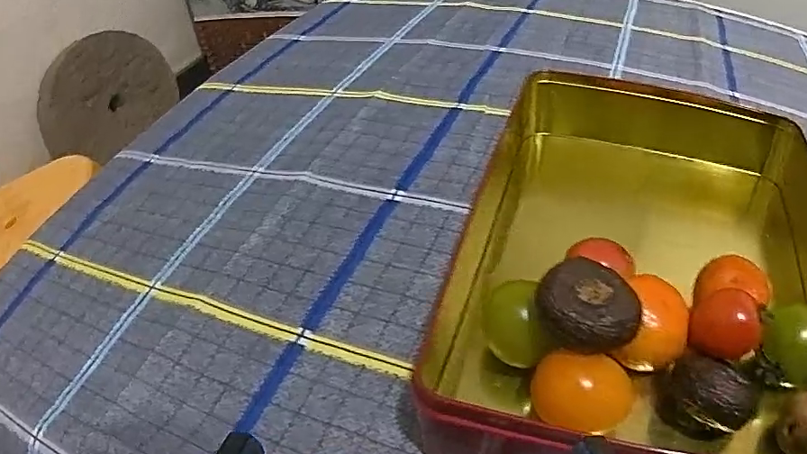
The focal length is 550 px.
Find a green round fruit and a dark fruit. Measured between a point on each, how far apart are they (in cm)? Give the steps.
Green round fruit: at (519, 339), depth ≈ 21.4 cm
Dark fruit: at (589, 310), depth ≈ 18.6 cm
Offset in the image plane ≈ 2.3 cm
Depth offset = 21.4 - 18.6 = 2.8 cm
Total distance = √(offset in the image plane² + depth offset²) = √(2.3² + 2.8²) = 3.6 cm
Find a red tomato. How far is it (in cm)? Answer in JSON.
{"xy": [724, 326], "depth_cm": 19.3}
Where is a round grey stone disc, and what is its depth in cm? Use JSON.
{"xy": [108, 83], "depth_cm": 133.0}
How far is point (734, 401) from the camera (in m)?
0.182
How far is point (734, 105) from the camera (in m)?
0.280
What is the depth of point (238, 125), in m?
0.402
